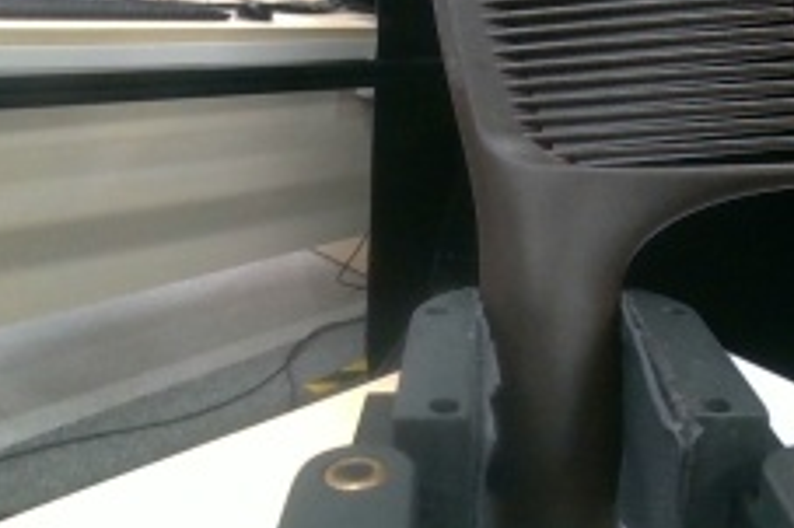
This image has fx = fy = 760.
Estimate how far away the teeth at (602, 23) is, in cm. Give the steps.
Real size: about 3.7 cm
Endpoints: (492, 36), (791, 3)
Size in pixels = sqrt((791 - 492)^2 + (36 - 3)^2) = 301 px
Depth = focal length * real size / size in pixels = 760 * 3.7 / 301 = 9.3 cm
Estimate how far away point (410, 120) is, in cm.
125.6
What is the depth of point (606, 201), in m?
0.085
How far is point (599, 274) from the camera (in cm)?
8.6
